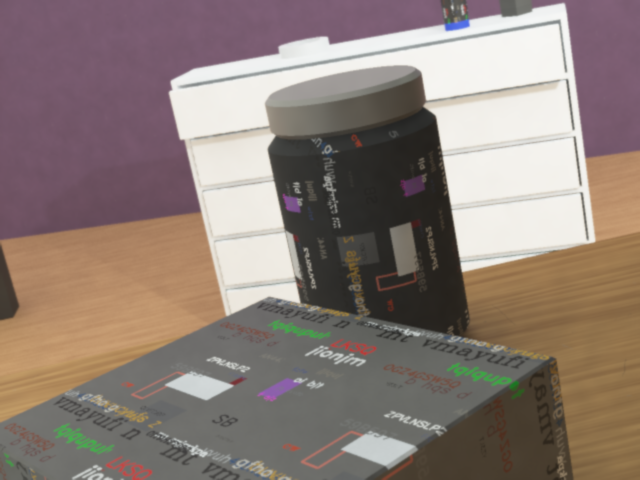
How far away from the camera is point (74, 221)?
371.6cm

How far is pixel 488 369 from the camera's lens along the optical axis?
28.1cm

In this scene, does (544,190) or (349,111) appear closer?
(349,111)

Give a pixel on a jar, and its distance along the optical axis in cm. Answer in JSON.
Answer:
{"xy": [367, 198], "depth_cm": 37.8}

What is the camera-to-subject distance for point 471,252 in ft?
7.125

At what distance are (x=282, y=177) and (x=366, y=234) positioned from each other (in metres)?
0.040

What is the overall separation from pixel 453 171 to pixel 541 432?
1867 mm

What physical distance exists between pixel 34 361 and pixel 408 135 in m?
2.237

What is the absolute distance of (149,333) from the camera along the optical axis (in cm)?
250.0

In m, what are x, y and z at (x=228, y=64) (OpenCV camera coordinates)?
(-0.205, -0.393, 2.301)

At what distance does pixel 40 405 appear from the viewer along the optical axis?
1.048 ft

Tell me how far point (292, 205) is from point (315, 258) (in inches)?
0.87

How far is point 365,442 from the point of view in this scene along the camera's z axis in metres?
0.255

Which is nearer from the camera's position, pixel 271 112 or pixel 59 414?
pixel 59 414

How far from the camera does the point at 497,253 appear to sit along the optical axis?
217.3 centimetres

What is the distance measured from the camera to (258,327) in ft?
1.140

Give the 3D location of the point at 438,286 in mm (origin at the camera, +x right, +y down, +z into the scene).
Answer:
(46, 18, 396)

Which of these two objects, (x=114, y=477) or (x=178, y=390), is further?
(x=178, y=390)
